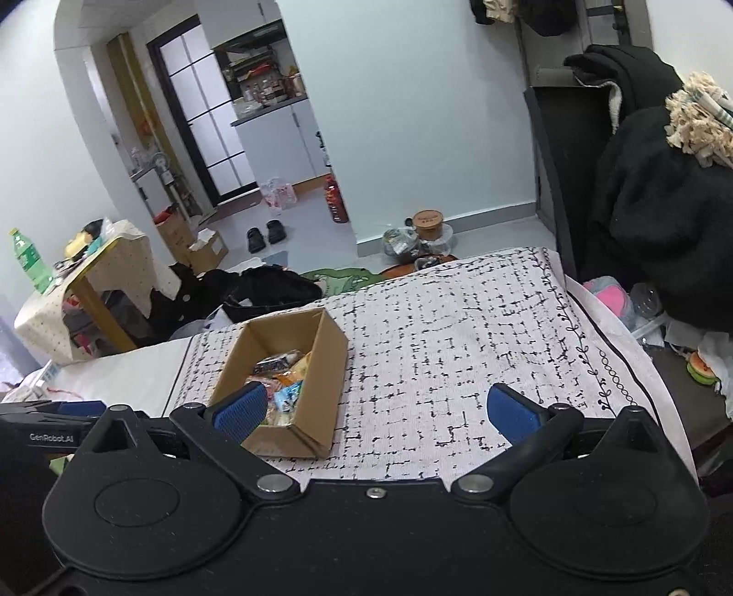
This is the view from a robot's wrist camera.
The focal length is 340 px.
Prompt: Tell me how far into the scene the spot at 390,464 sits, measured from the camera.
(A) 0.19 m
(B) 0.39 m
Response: B

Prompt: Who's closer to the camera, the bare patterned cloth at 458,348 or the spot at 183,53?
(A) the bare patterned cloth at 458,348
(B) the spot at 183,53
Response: A

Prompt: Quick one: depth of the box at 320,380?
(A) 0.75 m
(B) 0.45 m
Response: B

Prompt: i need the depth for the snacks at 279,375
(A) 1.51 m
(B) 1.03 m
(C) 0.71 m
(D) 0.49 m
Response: D

